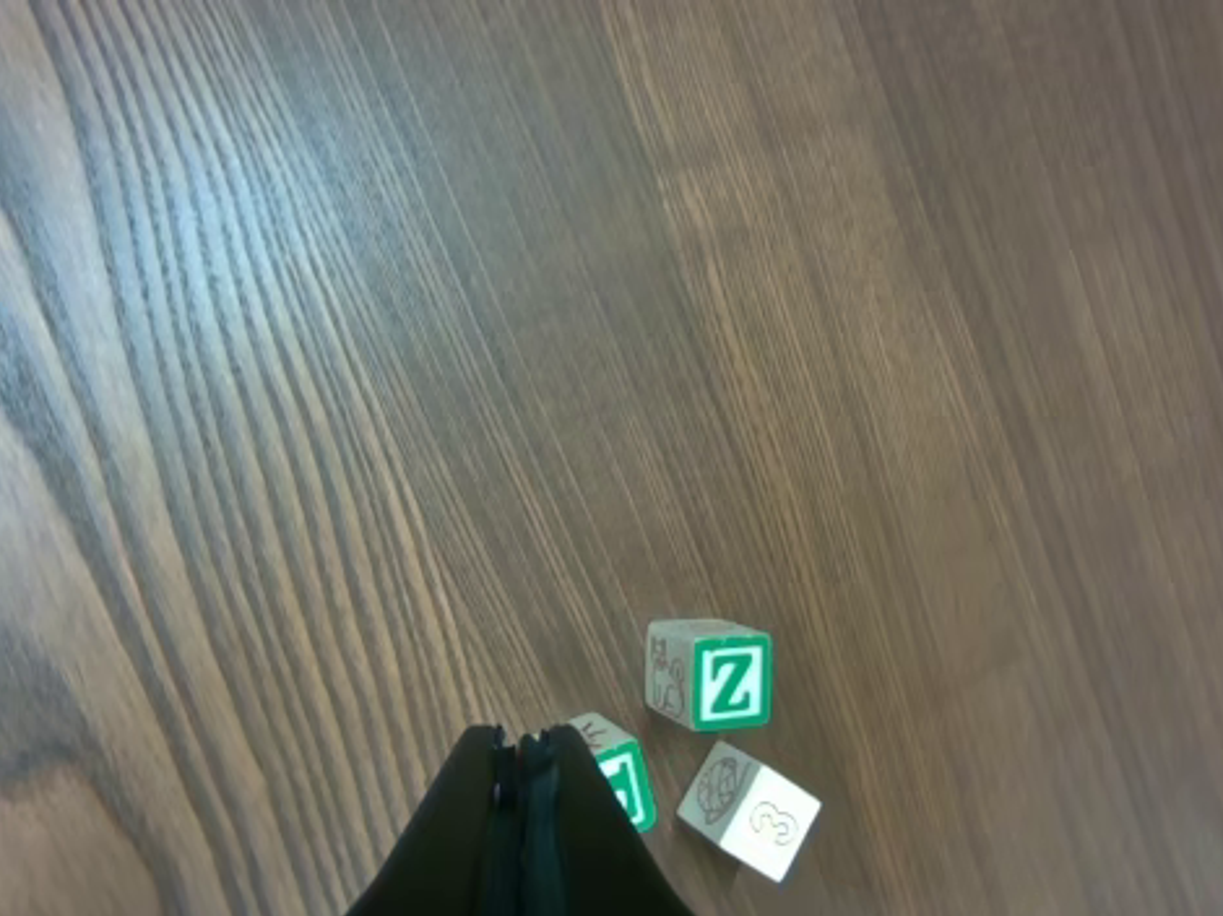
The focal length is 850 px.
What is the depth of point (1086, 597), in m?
0.37
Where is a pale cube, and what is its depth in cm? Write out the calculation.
Location: (761, 808)
Opposite edges: (696, 779), (803, 843)
Span in pixels = √((803 - 696)² + (843 - 779)²) = 125 px
Actual span ≈ 4.0 cm
Depth = focal length · actual span / span in pixels = 850 · 4.0 / 125 = 27.2 cm
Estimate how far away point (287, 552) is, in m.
0.25
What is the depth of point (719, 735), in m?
0.30
